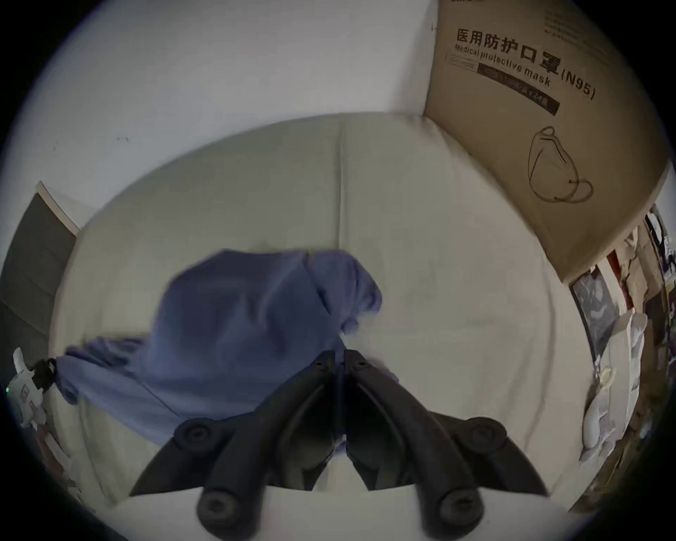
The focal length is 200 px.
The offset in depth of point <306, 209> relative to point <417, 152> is -6.7 centimetres.
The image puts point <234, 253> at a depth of 20.0 centimetres.
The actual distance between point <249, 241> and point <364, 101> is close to 51.5 centimetres.
